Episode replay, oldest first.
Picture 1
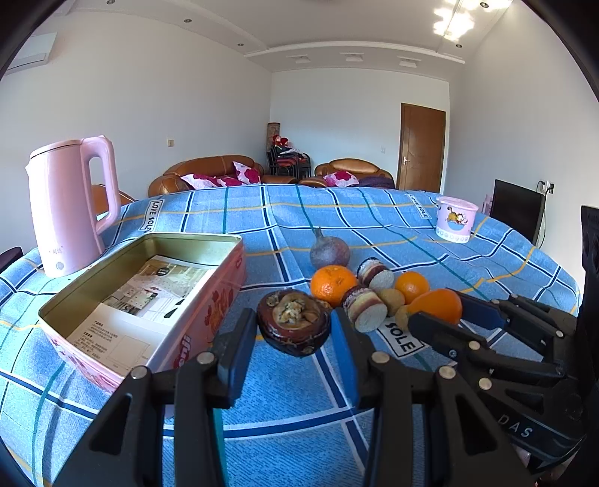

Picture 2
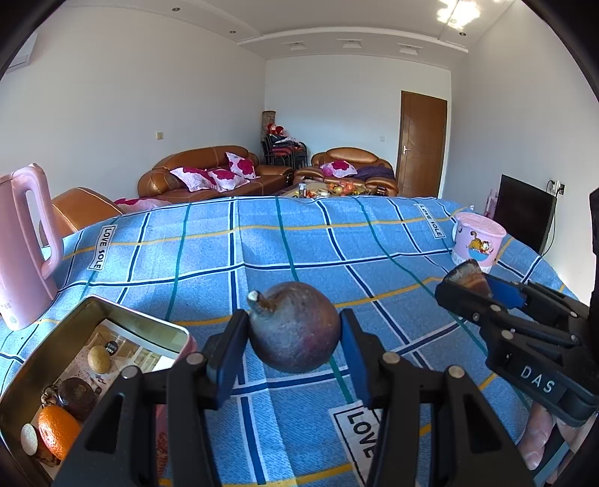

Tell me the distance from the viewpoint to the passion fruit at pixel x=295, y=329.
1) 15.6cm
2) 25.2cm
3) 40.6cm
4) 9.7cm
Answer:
4)
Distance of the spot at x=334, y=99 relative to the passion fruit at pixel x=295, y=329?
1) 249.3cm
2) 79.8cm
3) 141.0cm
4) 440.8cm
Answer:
4)
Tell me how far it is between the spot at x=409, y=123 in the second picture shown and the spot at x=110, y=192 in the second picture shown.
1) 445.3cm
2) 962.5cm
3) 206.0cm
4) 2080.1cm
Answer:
1)
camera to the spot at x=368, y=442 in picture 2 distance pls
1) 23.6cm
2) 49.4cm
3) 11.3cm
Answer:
3)
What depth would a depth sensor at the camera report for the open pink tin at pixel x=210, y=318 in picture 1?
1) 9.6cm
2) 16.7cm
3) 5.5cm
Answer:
2)
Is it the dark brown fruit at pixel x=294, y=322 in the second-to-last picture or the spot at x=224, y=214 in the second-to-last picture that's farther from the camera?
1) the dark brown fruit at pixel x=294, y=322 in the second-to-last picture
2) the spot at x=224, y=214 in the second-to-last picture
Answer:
2)
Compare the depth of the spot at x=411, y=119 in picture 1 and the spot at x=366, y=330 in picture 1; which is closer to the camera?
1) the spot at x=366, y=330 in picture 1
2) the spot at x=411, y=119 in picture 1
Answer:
1)
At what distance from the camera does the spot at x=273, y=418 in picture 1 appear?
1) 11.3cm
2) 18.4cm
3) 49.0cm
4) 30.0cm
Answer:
1)
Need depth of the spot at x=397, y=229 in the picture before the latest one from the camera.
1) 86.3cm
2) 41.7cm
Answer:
2)
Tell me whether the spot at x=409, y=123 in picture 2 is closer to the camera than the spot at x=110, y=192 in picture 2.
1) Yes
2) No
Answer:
2)
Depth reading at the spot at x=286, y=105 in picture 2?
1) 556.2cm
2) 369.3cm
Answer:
2)
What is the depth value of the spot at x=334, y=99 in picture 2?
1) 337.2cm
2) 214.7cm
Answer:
1)
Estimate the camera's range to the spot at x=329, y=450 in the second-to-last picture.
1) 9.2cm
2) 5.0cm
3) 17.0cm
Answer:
1)
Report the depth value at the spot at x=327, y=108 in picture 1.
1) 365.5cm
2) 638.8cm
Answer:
1)
